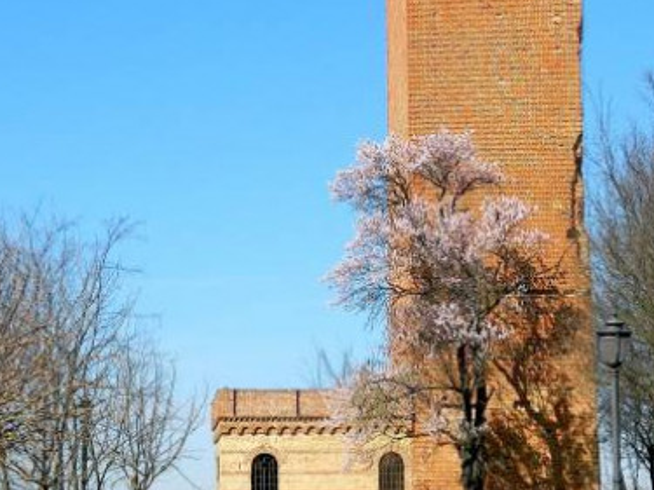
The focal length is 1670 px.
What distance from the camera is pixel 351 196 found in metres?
44.5

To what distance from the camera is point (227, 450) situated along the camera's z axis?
165 ft

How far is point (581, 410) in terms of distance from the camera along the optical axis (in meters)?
44.1

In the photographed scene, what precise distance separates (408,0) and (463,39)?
1.78 metres

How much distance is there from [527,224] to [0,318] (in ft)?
56.1

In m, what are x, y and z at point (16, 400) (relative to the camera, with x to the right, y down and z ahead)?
(-4.51, 2.26, 24.57)

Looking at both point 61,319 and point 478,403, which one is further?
point 478,403

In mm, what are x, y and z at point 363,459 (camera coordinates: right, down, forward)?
(1025, 5973, 46686)

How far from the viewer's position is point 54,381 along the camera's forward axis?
101 feet

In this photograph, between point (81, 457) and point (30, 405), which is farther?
point (81, 457)

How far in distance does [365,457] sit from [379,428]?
3263 mm

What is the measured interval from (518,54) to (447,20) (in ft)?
7.01

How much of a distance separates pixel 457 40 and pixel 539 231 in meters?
5.57

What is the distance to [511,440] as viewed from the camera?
4364 centimetres

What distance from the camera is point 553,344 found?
43487 mm

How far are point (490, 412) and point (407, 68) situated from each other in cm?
940

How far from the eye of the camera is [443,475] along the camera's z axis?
44167mm

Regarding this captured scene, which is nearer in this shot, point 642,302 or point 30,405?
point 30,405

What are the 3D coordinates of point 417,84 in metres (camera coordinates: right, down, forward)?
(2.42, -4.28, 44.43)

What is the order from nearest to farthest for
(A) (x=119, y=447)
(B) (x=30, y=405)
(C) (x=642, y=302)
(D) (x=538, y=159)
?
(B) (x=30, y=405) → (C) (x=642, y=302) → (A) (x=119, y=447) → (D) (x=538, y=159)

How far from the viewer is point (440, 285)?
4276 cm

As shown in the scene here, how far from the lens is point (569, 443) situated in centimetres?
4362

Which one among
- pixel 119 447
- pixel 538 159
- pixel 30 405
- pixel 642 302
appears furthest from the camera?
pixel 538 159
